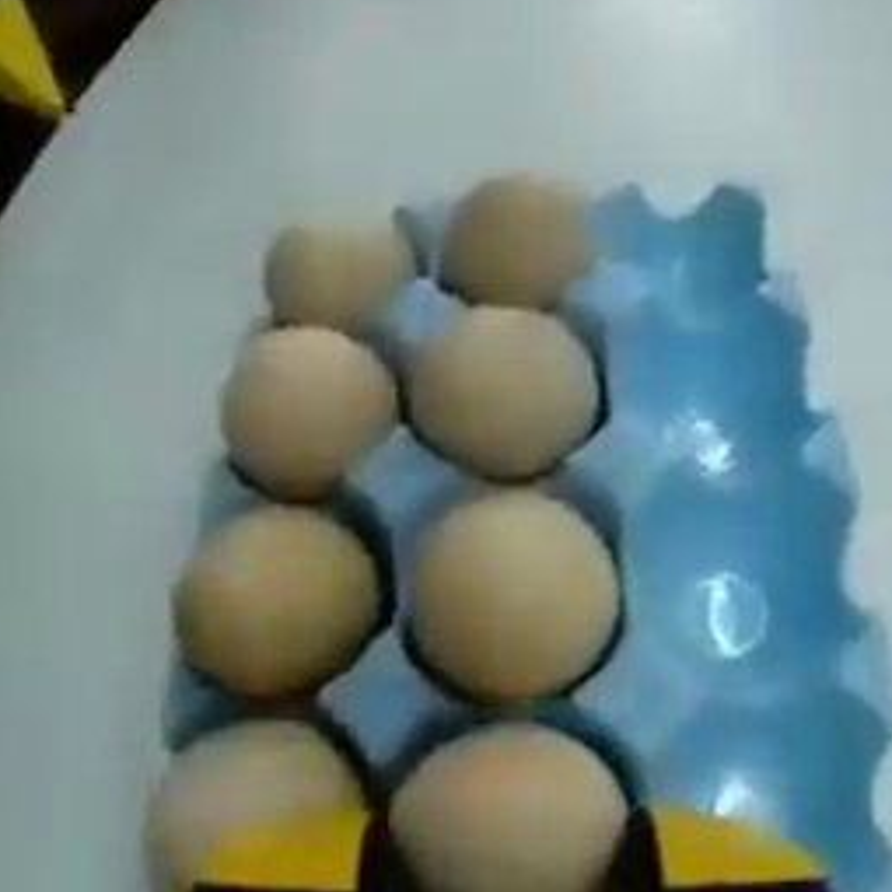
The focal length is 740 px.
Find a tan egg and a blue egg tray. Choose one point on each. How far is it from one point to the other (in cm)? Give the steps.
Tan egg: at (512, 603), depth ≈ 12.1 cm
Blue egg tray: at (736, 701), depth ≈ 13.3 cm
Gap in the image plane ≈ 4.9 cm
Depth gap = 13.3 - 12.1 = 1.2 cm
Total distance = √(gap in the image plane² + depth gap²) = √(4.9² + 1.2²) = 5.0 cm
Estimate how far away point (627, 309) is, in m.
0.170
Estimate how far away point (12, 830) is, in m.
0.161
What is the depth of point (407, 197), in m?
0.263
